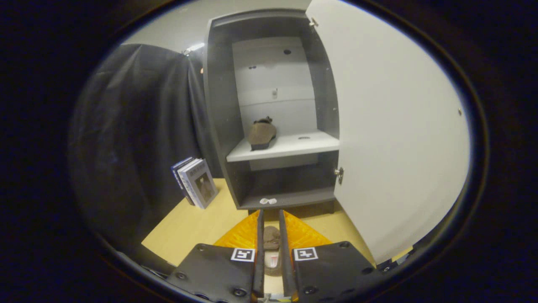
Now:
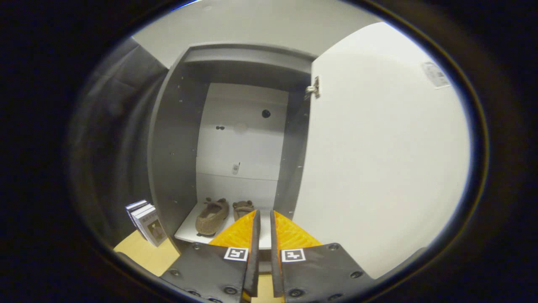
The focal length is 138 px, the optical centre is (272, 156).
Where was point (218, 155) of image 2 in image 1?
[257, 88]
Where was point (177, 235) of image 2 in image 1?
[230, 155]
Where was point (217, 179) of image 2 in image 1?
[260, 108]
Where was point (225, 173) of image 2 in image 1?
[266, 100]
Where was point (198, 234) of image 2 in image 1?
[252, 149]
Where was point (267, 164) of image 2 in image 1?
[302, 88]
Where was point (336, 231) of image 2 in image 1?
[370, 81]
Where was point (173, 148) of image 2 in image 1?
[219, 77]
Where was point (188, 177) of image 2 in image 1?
[234, 108]
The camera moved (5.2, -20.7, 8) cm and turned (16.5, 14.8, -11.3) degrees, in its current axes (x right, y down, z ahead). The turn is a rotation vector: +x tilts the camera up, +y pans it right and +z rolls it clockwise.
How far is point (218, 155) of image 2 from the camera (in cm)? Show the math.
Same point in image 1: (257, 88)
Lens distortion: too large to triangulate
Depth by eye ≈ 53.5 cm
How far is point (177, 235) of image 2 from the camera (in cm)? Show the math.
Same point in image 1: (230, 155)
Lens distortion: too large to triangulate
Depth by eye ≈ 26.6 cm
